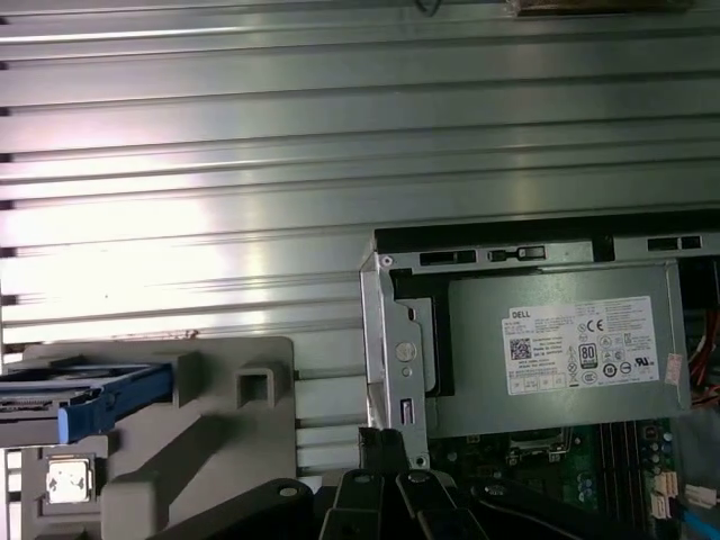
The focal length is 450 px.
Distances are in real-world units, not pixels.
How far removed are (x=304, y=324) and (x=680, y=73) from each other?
15.84 inches

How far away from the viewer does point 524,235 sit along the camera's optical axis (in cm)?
21.0

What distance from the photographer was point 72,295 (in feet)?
1.203

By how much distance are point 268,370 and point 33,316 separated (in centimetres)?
21.0

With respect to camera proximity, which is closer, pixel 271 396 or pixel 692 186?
pixel 271 396

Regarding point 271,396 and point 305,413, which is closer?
point 271,396

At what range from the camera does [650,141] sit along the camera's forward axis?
15.41 inches

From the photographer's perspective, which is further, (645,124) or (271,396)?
(645,124)

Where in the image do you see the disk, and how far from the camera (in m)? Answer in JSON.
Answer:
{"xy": [89, 402], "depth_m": 0.218}

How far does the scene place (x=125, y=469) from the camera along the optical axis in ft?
1.153

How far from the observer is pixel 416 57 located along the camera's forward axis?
0.387 metres

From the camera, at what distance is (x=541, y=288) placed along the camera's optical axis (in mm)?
219

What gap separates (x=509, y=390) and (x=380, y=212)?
20.4 cm

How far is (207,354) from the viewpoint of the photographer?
1.190 feet

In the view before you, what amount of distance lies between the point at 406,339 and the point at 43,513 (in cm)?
33.9

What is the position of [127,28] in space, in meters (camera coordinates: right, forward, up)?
(-0.201, 0.379, 0.214)

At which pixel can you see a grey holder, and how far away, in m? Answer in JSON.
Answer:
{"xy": [225, 395], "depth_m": 0.360}

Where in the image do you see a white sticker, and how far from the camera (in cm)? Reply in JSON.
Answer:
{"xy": [563, 350], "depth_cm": 21.9}

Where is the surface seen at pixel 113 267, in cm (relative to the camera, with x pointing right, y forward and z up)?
(-20.6, 36.9, 0.7)

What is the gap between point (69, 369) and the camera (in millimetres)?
325
